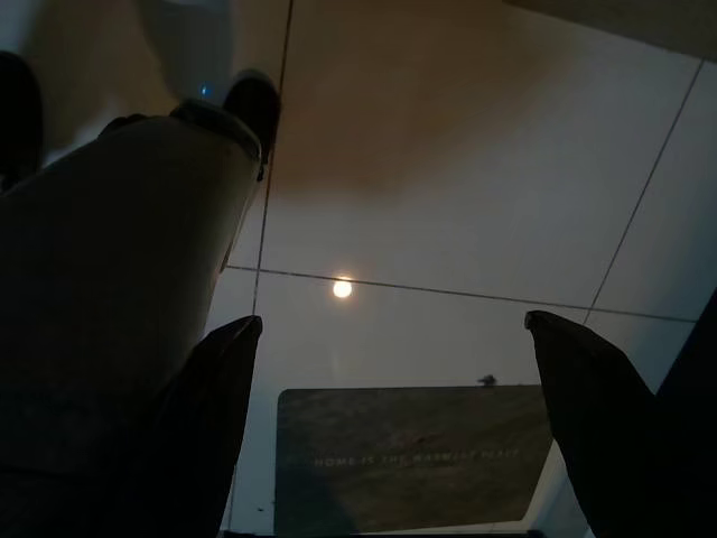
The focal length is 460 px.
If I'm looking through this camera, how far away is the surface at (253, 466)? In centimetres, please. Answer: Maybe 77.3 cm.
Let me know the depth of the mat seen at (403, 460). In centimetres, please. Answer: 81.8 cm or so.
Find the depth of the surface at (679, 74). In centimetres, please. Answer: It's 60.5 cm away.
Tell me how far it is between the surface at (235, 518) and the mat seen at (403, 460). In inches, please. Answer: It's about 12.6 in.
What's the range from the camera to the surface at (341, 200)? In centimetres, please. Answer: Roughly 61.5 cm from the viewpoint.
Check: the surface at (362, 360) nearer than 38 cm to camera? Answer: no
